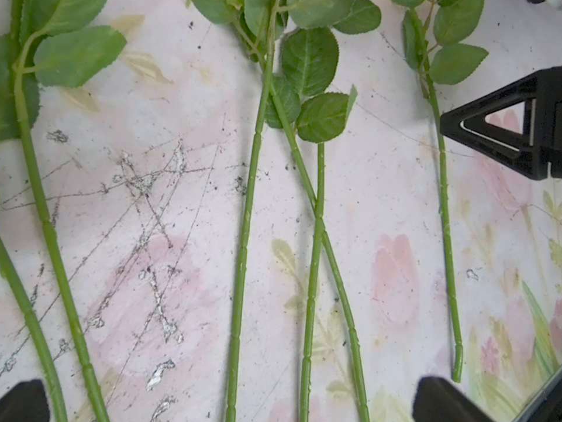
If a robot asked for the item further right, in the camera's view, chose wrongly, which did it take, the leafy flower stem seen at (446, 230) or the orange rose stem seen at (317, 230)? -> the orange rose stem
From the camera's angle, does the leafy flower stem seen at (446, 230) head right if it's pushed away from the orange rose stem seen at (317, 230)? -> yes
